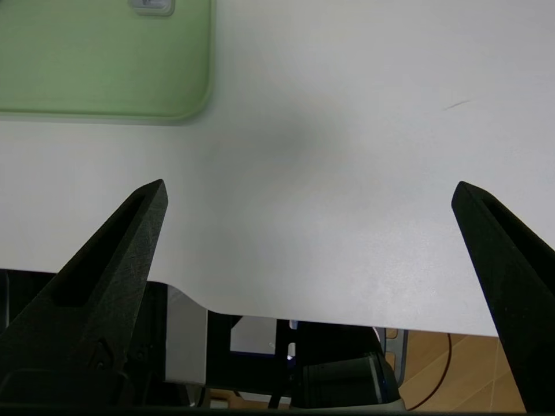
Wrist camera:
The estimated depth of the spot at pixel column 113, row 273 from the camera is 80 millimetres.
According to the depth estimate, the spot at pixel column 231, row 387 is 449 millimetres from the camera.
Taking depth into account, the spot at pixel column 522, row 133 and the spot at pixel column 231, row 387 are 402 millimetres apart.
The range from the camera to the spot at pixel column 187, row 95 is 321 millimetres.
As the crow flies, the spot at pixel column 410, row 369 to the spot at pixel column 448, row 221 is 927 millimetres.
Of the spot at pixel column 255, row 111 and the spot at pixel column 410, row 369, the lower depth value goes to the spot at pixel column 255, row 111.
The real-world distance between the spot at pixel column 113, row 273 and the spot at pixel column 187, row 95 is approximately 269 millimetres.
